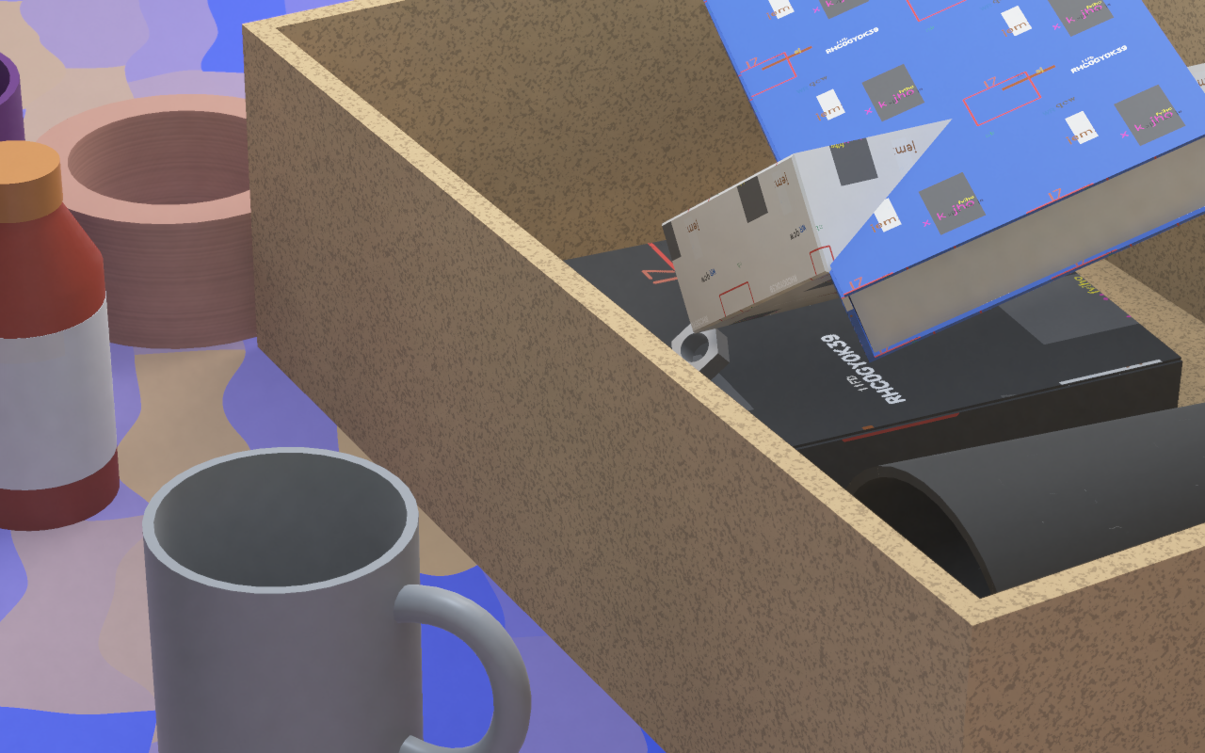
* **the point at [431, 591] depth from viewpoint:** 83 cm.
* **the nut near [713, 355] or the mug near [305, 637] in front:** The mug.
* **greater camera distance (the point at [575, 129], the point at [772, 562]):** The point at [575, 129].
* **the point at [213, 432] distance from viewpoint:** 105 cm.
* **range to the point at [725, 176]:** 116 cm.
